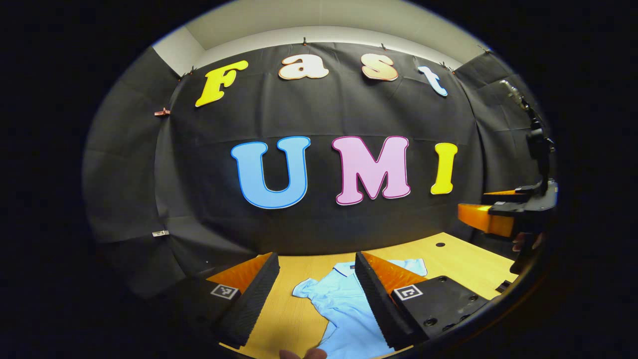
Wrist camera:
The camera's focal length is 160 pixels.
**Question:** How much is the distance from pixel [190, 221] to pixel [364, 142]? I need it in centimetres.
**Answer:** 91.3

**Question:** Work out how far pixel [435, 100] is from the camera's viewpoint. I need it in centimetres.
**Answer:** 63.2

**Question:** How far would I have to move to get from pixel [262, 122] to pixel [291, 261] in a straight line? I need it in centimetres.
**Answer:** 73.9

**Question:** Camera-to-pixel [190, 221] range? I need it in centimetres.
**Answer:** 56.9

